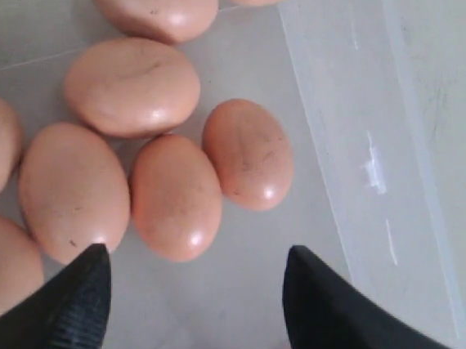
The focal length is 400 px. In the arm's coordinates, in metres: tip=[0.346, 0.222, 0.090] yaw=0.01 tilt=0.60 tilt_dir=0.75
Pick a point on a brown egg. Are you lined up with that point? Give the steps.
Brown egg: pixel (132, 87)
Spot straight below the gripper: (113, 232)
Gap right in the image ≈ -0.005 m (measured in the arm's xy plane; from this camera angle, the point appears right of the landing spot)
Gap up in the image ≈ 0.065 m
Image right, in the arm's axes = (cos(yaw), sin(yaw)) = (cos(0.01), sin(0.01)) = (1.000, 0.010)
Image up, in the arm's axes = (-sin(yaw), cos(yaw)) = (-0.010, 1.000)
Move = gap right × image right + gap up × image up = -0.005 × (1.000, 0.010) + 0.065 × (-0.010, 1.000) = (-0.006, 0.065) m
New position = tip + move = (0.346, 0.222) + (-0.006, 0.065) = (0.340, 0.287) m
Length of the move = √((-0.006)² + 0.065²) = 0.065 m
Lined up (within 0.02 m)? 0.065 ≥ 0.02, so no
